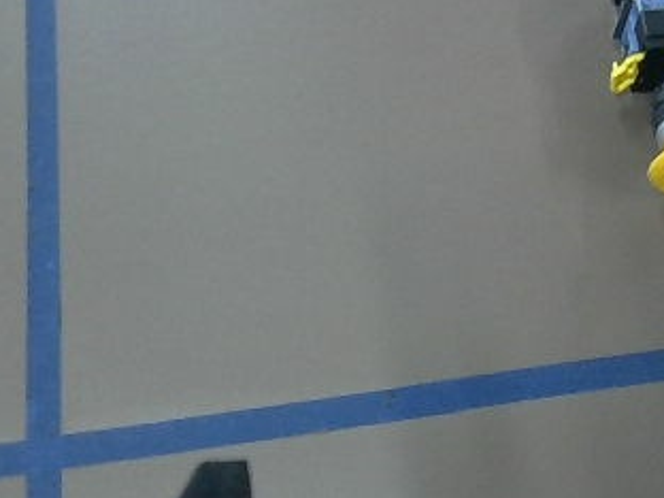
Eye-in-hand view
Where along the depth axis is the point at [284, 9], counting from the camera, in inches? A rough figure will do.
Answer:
14 inches
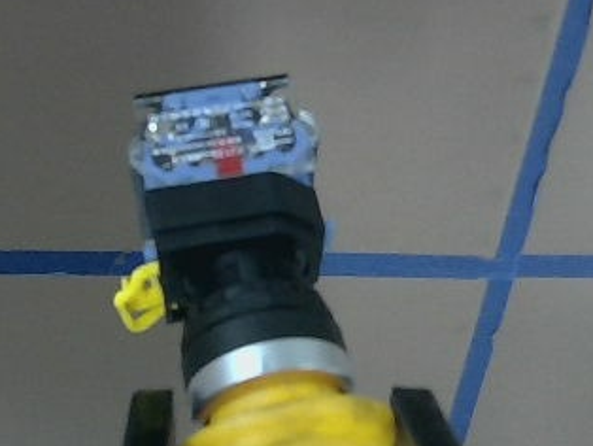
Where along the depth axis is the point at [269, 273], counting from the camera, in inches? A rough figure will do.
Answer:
6 inches
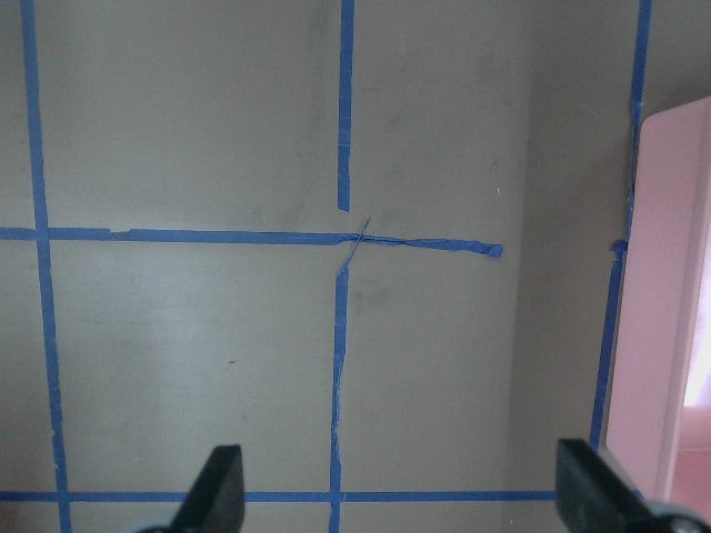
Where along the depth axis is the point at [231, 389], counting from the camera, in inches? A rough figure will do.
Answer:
18 inches
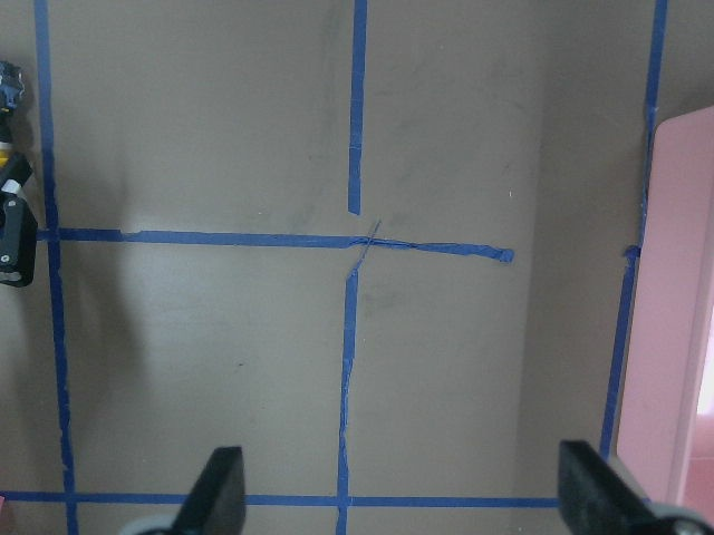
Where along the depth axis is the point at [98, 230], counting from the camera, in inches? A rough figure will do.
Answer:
17 inches
